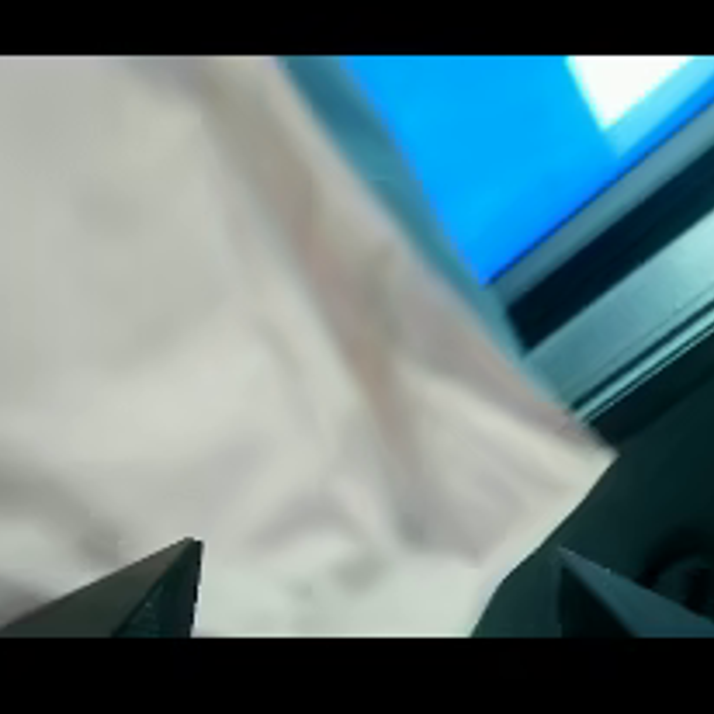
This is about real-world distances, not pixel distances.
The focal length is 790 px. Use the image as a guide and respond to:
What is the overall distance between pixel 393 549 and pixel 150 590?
262mm

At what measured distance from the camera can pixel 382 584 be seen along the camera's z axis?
388 millimetres

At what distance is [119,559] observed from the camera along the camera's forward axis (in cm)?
36.8

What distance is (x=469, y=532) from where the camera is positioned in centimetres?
38.6

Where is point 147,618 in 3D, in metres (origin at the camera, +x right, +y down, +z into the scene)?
(-0.036, 0.045, 0.132)

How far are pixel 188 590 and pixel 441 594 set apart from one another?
0.849ft

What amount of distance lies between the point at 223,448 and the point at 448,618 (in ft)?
0.468

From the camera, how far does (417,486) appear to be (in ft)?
1.245

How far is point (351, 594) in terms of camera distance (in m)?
0.387

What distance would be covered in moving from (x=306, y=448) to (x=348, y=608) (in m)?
0.086

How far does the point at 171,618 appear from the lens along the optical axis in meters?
0.145

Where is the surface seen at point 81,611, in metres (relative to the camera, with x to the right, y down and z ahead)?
(-0.042, 0.039, 0.118)

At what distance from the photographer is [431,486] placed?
38.0cm

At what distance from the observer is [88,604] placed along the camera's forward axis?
0.121 metres

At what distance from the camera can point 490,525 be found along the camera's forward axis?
1.268ft

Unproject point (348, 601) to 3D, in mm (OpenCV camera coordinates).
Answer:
(-4, 121, 388)
